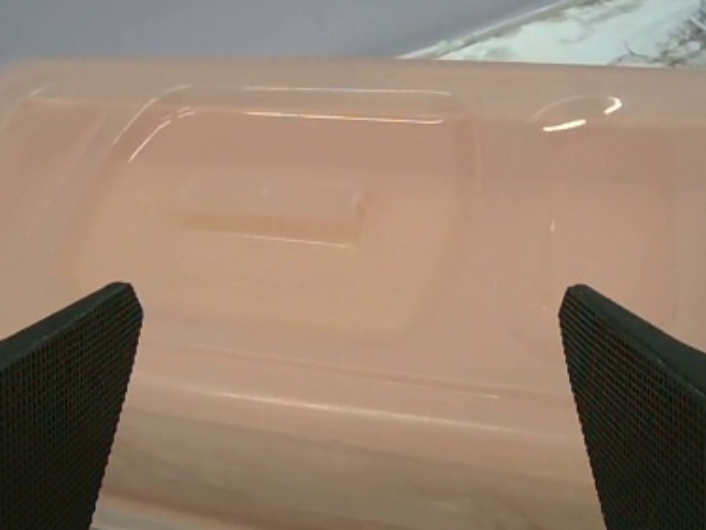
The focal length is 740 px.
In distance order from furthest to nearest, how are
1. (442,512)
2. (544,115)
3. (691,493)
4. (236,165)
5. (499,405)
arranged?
(236,165) → (544,115) → (442,512) → (499,405) → (691,493)

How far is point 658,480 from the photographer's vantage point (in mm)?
101

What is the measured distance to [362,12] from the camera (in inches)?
25.05

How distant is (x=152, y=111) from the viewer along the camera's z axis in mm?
358

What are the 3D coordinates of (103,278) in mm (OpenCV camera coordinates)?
(-102, 5, 305)

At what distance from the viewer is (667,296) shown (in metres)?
0.24

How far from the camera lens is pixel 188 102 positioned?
0.36m

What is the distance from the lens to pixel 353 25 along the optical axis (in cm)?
64.3

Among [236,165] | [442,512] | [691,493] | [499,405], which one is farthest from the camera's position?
[236,165]

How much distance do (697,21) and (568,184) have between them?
450 millimetres

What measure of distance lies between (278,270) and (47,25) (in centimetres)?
39.2

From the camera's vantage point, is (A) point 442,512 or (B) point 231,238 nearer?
(A) point 442,512

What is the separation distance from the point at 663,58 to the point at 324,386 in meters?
0.50

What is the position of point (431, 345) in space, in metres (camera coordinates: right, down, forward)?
(0.027, 0.028, 0.257)

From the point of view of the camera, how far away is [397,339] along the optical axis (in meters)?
0.26

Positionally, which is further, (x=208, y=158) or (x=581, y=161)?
(x=208, y=158)

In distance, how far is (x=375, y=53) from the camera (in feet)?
2.21

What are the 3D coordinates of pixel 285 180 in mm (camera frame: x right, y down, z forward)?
(-29, -36, 315)

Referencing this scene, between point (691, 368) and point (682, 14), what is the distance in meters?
0.65

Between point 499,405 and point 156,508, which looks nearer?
point 499,405

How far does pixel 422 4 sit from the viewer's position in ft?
2.13

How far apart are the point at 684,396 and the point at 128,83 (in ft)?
1.12

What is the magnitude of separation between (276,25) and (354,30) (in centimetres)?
7.3
